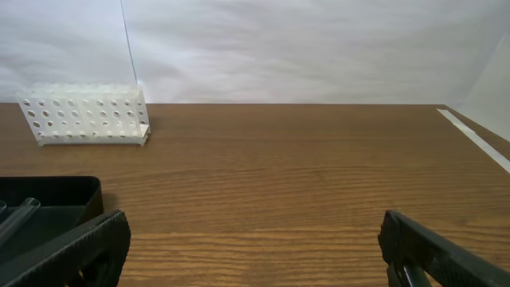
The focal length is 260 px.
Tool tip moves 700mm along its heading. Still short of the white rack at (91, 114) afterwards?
Nope.

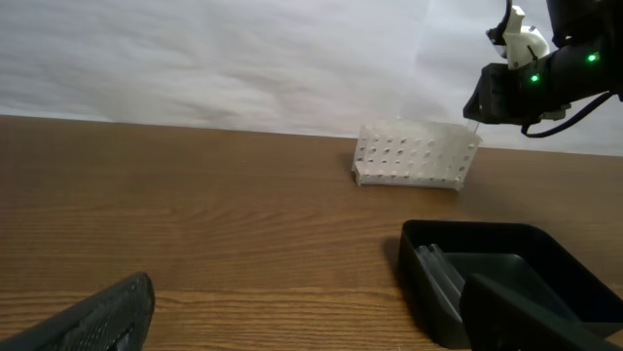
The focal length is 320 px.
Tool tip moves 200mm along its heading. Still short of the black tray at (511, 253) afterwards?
Yep.

